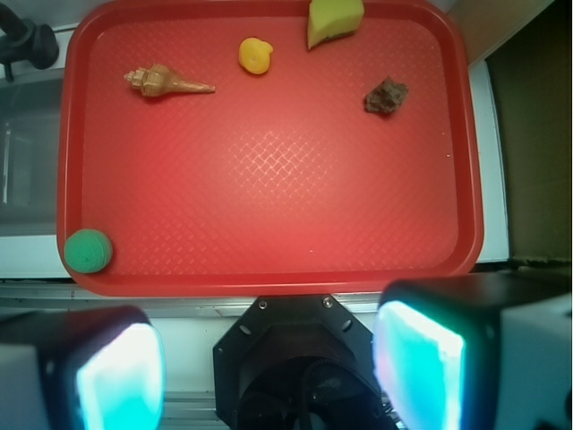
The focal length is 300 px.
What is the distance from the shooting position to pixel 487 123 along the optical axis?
0.309 meters

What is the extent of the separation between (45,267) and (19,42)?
23.9cm

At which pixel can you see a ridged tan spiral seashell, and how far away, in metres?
(166, 82), 0.283 metres

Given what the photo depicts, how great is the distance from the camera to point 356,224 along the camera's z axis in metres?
0.294

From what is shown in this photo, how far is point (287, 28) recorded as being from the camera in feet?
0.995

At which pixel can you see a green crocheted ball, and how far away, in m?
(88, 250), 0.265 m

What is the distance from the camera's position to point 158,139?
0.965 feet

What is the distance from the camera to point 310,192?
0.295 meters

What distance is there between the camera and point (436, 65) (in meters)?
0.305

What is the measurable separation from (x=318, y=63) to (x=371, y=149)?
10.5 cm

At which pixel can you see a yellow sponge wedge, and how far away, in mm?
(333, 22), 279 mm

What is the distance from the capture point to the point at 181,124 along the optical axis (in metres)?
0.295

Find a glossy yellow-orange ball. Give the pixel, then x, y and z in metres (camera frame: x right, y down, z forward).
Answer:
(257, 55), at (-0.014, -0.159, 0.282)

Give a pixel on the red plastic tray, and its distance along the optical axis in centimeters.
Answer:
[268, 225], 29.2 centimeters

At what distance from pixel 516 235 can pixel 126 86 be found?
43.9 cm

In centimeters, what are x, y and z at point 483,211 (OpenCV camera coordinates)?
(22.6, -0.8, 30.3)

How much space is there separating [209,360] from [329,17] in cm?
35.6

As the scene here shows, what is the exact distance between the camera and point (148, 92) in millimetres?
282

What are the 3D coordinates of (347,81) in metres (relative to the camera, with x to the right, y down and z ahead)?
(0.079, -0.142, 0.302)
